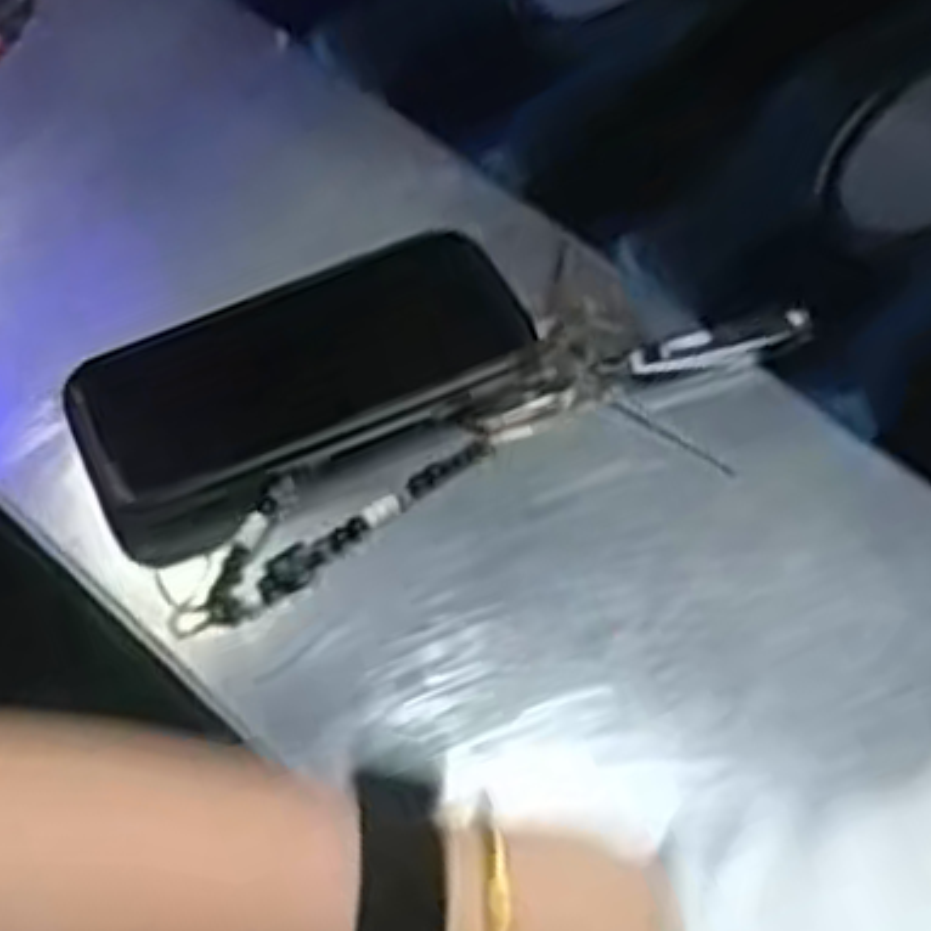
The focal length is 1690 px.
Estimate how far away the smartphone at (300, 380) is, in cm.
62.1
